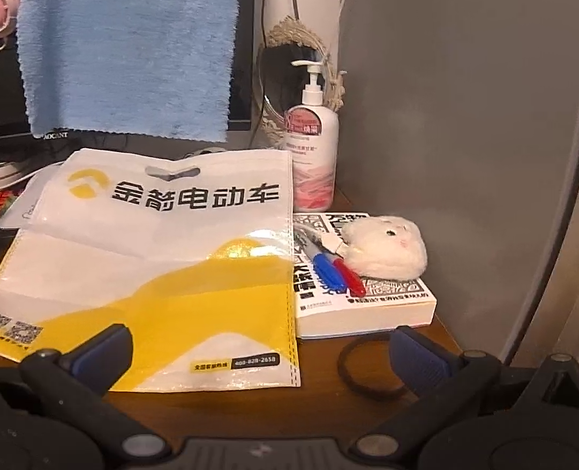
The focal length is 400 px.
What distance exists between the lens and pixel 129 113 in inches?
21.17

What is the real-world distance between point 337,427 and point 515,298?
15.2cm

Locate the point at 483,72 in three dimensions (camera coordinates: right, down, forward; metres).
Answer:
(0.144, -0.118, 0.249)

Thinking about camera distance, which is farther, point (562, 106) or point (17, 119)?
point (17, 119)

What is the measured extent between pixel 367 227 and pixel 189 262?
0.178m

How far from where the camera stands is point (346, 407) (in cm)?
24.8

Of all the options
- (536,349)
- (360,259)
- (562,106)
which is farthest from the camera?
(360,259)

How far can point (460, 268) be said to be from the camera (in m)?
0.327

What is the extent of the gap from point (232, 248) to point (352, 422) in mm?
211

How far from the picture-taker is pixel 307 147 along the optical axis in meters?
0.482

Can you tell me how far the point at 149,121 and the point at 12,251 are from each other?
0.285 meters

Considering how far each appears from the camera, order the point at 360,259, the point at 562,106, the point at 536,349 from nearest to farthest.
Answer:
1. the point at 562,106
2. the point at 536,349
3. the point at 360,259

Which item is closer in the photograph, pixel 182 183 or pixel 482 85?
pixel 482 85

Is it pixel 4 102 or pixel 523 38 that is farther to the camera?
pixel 4 102

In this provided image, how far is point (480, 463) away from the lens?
49 mm

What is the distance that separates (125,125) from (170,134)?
0.071 m

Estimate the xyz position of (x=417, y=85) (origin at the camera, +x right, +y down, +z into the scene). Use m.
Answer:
(0.129, -0.148, 0.362)

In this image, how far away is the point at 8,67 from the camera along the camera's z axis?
1.513ft

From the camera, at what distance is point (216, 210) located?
0.433m

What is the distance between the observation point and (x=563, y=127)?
182 mm

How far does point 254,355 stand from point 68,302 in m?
0.201

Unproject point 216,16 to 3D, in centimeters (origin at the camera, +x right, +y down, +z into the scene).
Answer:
(-10.0, -31.4, 50.1)

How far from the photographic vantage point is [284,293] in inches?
11.87
